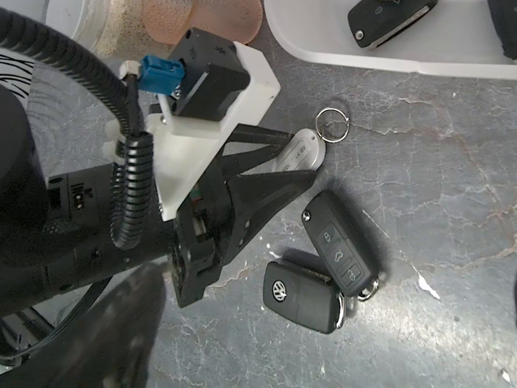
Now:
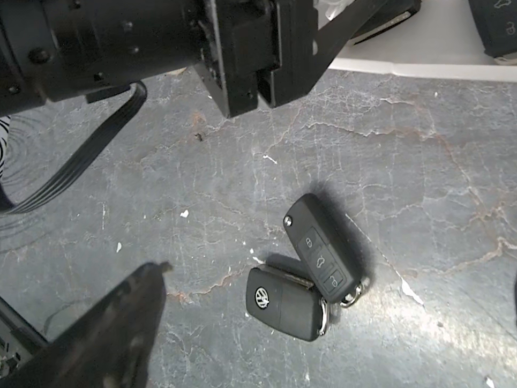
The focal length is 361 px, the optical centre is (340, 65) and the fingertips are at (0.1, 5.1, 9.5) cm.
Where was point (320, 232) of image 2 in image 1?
[338, 227]
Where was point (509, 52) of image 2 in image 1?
out of view
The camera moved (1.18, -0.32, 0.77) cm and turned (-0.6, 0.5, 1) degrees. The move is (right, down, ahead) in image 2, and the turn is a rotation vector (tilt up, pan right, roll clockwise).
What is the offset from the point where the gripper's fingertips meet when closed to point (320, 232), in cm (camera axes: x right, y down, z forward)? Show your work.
Same point in image 1: (338, 227)
Lens distortion: small
Without the rotation = (338, 227) rotated by (0.6, -0.5, -1) degrees = (338, 223)
Parallax in x = 338 - 320 = 18 px
Pixels from centre = 338 - 340 = -2 px
Depth = (focal length * move right - pixels from centre * move ahead) / parallax = (361 * 1.18 - (-2) * 0.77) / 18 = (425.98 - (-1.54)) / 18 = 427.52 / 18 = 23.8 cm
Right of the camera ~ -1.3 cm
Down from the camera ~ 10.3 cm
From the fingertips = (right, down, depth) - fingertips = (-1.3, 10.3, 23.8) - (0.1, 5.1, 9.5) = (-1.4, 5.2, 14.3) cm
If I closed now, would that point be between the fingertips? no
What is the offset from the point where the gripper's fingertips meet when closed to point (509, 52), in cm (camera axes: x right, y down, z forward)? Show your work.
Same point in image 1: out of view, so can't triangulate
Estimated depth ~ 19.3 cm
Right of the camera = (x - centre x) * depth / focal length = (509 - 340) * 19.3 / 361 = 9.0 cm
Down from the camera = (y - centre y) * depth / focal length = (52 - 65) * 19.3 / 361 = -0.7 cm
From the fingertips = (right, down, depth) - fingertips = (9.0, -0.7, 19.3) - (0.1, 5.1, 9.5) = (8.9, -5.8, 9.8) cm
If I closed now, would that point be between the fingertips? no
